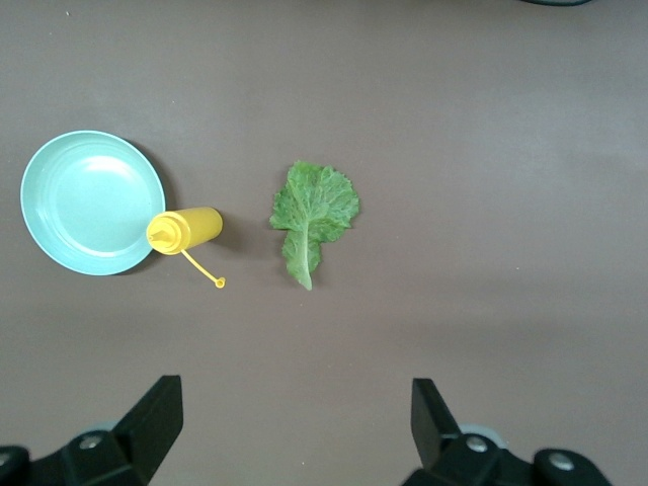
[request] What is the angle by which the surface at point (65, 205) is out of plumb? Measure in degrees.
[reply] 88 deg
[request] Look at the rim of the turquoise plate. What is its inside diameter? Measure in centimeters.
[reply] 18.4 centimeters
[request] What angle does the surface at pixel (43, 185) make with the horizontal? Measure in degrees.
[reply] 27 deg
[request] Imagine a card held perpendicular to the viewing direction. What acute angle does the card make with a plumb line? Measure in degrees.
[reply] 82 deg
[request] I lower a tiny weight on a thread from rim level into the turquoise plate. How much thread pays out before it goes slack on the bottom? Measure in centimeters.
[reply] 1.7 centimeters
